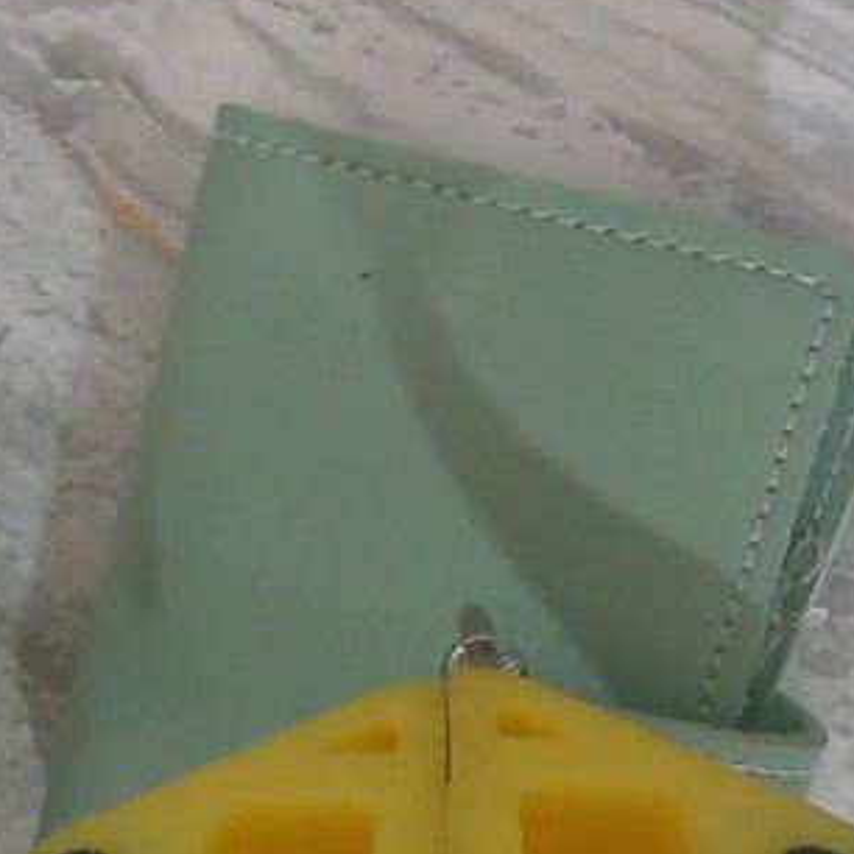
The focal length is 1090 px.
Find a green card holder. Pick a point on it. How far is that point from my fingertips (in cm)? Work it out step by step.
Where the fingertips would meet: at (445, 732), depth ≈ 9.3 cm
Green card holder: at (450, 386), depth ≈ 11.3 cm
Forward = object depth - fingertip depth = 11.3 - 9.3 = 2.0 cm
Right of the fingertips ≈ 0.1 cm
Down from the fingertips ≈ -2.8 cm
Total distance = sqrt(forward^2 + right^2 + down^2) = sqrt(2.0^2 + 0.1^2 + (-2.8)^2) = 3.4 cm
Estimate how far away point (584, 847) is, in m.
0.073
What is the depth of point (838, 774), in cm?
12.5
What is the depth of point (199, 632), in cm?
12.2
